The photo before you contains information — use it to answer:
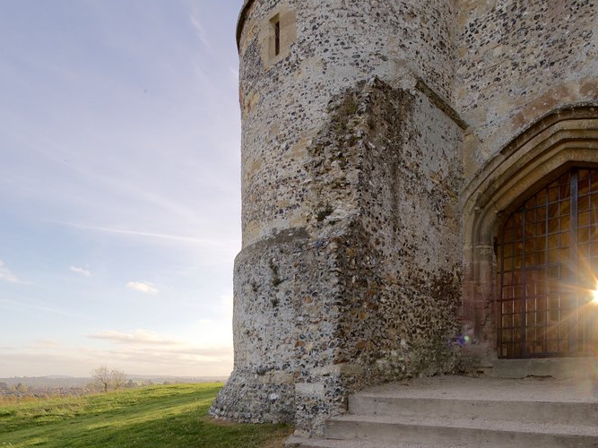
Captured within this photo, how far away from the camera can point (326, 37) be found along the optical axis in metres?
10.0

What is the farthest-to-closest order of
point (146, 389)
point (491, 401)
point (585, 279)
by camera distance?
point (146, 389), point (585, 279), point (491, 401)

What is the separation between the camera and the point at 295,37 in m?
10.4

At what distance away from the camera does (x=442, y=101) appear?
10.5m

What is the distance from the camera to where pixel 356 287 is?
8007 mm

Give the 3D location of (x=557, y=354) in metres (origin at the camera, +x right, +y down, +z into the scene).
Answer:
(4.86, 2.45, 9.58)

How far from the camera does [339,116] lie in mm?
8895

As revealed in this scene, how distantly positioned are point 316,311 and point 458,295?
3.95 m

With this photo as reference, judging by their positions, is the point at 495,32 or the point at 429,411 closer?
the point at 429,411

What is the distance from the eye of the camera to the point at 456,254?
10632 millimetres

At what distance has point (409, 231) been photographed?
30.6 ft

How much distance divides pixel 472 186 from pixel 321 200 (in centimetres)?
391

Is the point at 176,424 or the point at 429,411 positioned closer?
the point at 429,411

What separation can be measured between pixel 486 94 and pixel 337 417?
287 inches

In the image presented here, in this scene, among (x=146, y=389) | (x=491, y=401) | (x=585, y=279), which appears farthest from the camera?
(x=146, y=389)

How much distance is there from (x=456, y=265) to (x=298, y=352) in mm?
4225

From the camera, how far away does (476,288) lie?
10.5 meters

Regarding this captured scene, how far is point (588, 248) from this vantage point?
956 centimetres

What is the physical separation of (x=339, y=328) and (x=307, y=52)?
546cm

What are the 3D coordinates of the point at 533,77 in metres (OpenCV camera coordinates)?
(4.61, -2.87, 9.96)

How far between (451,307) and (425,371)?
155 cm

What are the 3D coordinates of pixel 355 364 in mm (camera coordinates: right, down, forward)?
(847, 2079, 7742)
